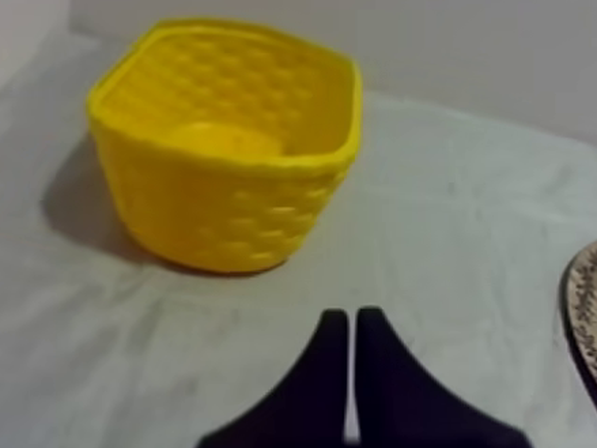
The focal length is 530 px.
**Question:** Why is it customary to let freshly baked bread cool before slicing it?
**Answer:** Cooling allows the crumb to set, so the bread slices cleanly without becoming gummy.

**Question:** Which is further off, the spot at column 46, row 313 or the spot at column 434, row 224?
**Answer:** The spot at column 434, row 224

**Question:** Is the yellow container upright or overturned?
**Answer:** The yellow container is upright.

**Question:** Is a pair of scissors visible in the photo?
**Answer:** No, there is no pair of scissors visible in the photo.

**Question:** Give me the range from the camera to the spot at column 535, row 12.
**Answer:** 608 mm

**Question:** How much distance separates the camera from the basket at column 229, row 138?
**Answer:** 533 mm

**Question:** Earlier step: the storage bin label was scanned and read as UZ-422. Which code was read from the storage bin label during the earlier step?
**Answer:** The code read from the storage bin label was UZ-422.

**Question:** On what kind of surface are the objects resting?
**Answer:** A pale, whitish surface

**Question:** What's the z-distance of the spot at column 286, row 198 from the camera?
**Answer:** 340 mm

